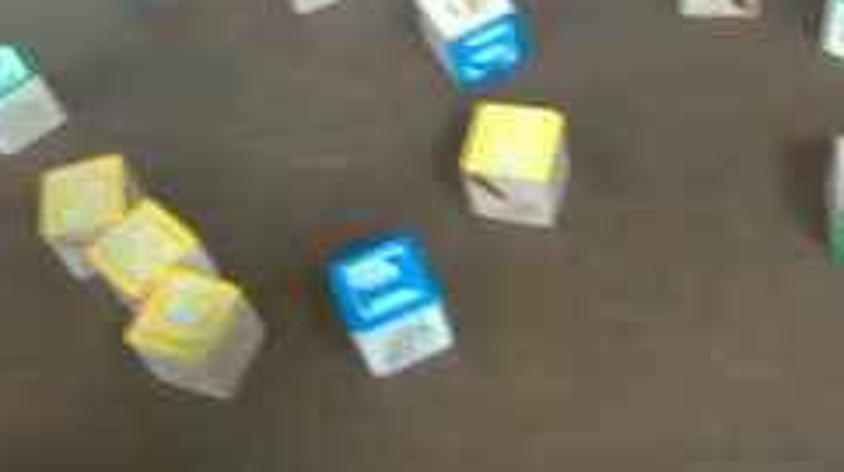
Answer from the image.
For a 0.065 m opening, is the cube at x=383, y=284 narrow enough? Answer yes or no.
Yes
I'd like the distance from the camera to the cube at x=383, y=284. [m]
Roughly 0.381 m
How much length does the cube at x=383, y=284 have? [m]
Roughly 0.043 m
